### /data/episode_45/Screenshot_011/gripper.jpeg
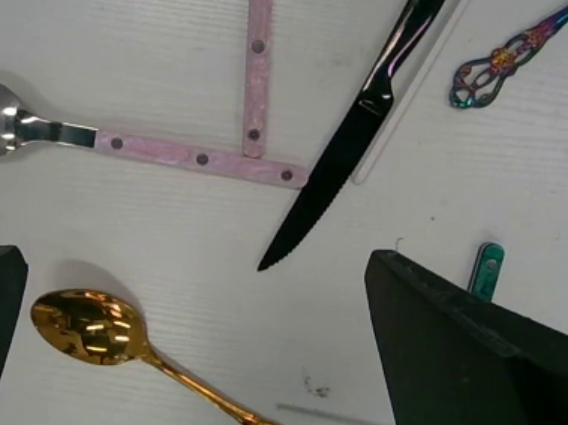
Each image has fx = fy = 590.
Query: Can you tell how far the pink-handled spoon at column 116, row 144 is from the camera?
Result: That's 30.9 centimetres.
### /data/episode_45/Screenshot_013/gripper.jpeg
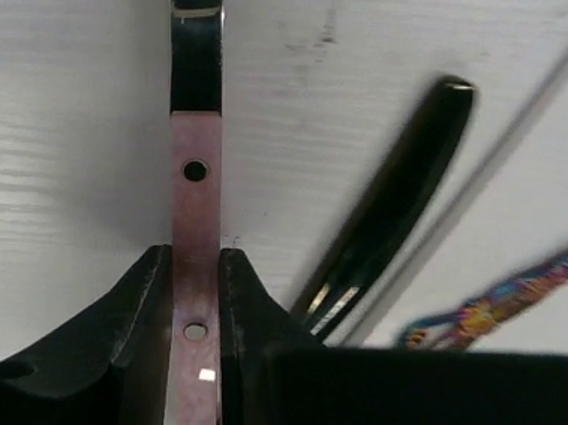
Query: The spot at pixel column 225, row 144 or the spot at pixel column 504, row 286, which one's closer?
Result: The spot at pixel column 225, row 144, I think.
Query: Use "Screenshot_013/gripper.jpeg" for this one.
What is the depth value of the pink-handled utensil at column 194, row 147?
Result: The depth is 12.6 centimetres.
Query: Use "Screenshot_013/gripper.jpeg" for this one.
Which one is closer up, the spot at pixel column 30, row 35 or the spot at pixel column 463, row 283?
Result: Looks like the spot at pixel column 30, row 35.
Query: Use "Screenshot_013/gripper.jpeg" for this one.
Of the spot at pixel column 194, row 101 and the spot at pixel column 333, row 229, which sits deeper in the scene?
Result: The spot at pixel column 333, row 229, I'd say.
